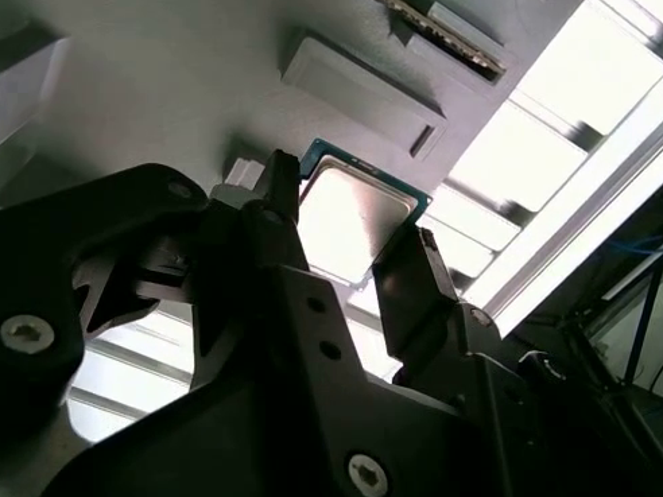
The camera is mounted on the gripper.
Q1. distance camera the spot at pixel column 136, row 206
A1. ~97 mm

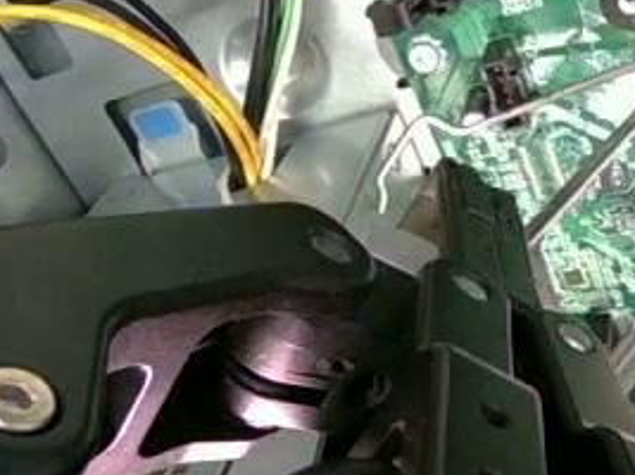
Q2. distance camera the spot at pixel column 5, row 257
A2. ~90 mm

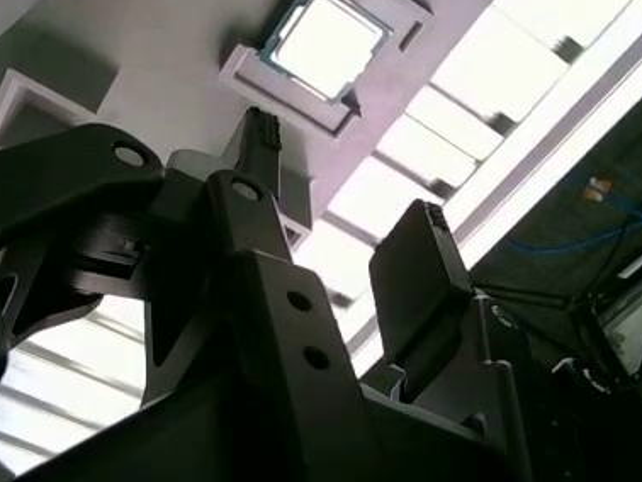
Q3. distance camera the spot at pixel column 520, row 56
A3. ~281 mm

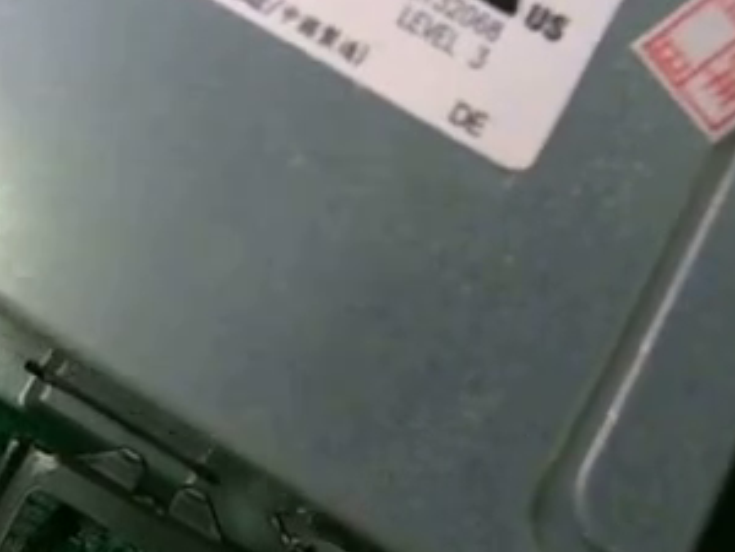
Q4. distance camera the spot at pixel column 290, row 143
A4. ~49 mm

